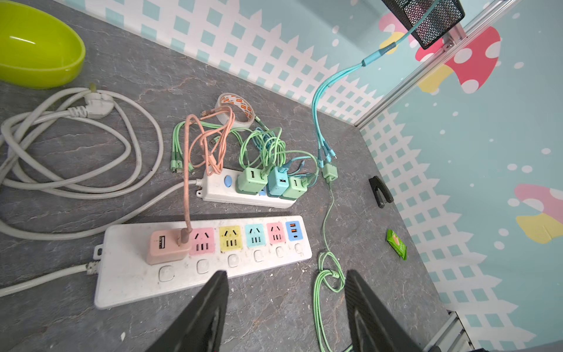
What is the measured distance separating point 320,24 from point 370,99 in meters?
0.421

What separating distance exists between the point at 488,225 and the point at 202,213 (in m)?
0.792

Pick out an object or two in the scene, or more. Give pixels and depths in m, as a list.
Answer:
- long power strip (130, 283): 0.209 m
- salmon pink plug (166, 245): 0.206 m
- short power strip (213, 185): 0.321 m

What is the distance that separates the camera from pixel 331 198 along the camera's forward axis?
0.532m

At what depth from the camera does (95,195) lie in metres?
0.247

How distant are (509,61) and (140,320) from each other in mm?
1044

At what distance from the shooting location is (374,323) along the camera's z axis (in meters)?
0.066

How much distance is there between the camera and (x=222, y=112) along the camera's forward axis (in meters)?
0.414

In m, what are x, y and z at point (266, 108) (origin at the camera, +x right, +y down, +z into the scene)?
(-0.050, -0.167, 0.564)

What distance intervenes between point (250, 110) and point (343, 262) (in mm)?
400

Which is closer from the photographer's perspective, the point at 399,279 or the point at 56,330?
the point at 56,330

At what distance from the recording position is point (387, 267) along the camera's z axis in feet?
1.737

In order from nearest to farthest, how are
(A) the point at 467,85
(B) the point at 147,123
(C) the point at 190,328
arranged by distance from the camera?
(C) the point at 190,328 → (B) the point at 147,123 → (A) the point at 467,85

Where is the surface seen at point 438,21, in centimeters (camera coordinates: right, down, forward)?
(34.5, -31.3, 43.9)

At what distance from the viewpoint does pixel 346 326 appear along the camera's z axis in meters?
0.368

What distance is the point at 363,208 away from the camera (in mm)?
607

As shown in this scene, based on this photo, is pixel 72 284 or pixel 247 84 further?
pixel 247 84

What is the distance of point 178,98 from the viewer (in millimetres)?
402
